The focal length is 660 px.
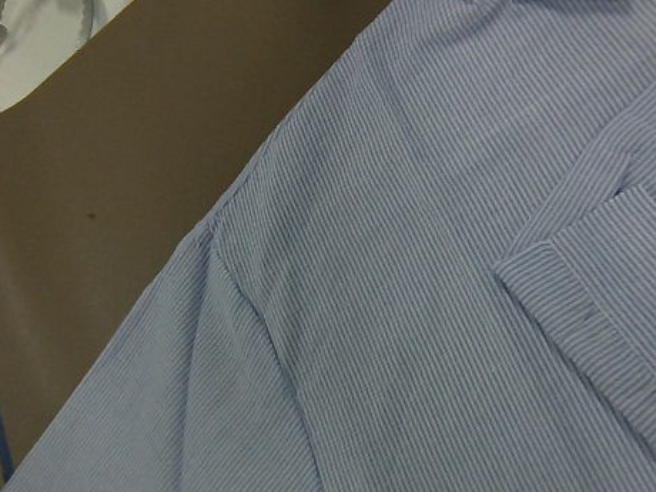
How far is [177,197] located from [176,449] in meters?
0.143

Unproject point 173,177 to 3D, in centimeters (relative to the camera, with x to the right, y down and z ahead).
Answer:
(-9.1, -4.0, 40.0)

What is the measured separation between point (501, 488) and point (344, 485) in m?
0.076

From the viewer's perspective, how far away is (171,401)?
0.366 m

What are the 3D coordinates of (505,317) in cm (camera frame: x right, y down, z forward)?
(7.9, 3.2, 28.7)

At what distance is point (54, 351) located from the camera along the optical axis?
0.418 meters

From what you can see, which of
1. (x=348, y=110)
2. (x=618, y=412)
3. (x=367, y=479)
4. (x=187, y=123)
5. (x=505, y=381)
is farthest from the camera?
(x=187, y=123)

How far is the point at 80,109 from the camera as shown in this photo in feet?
1.481

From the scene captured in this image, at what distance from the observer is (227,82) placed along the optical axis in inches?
15.52

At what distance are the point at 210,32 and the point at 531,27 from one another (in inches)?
7.67

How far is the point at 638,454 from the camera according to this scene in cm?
24.8

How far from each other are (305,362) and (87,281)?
164 mm

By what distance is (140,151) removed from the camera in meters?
0.417

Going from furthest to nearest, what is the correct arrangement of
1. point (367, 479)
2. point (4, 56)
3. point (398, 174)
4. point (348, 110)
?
point (4, 56) > point (348, 110) > point (398, 174) > point (367, 479)

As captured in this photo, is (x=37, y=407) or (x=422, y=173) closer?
(x=422, y=173)

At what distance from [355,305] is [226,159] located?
0.122 metres

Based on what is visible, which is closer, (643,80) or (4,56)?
(643,80)

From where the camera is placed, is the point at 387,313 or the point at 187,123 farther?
the point at 187,123

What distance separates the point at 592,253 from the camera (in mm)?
272

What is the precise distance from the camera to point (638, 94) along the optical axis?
0.920 feet

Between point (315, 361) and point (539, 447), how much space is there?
0.116 meters

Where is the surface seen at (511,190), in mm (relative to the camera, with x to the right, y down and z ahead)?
(84, -26, 299)

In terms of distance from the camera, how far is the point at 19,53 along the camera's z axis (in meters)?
0.678
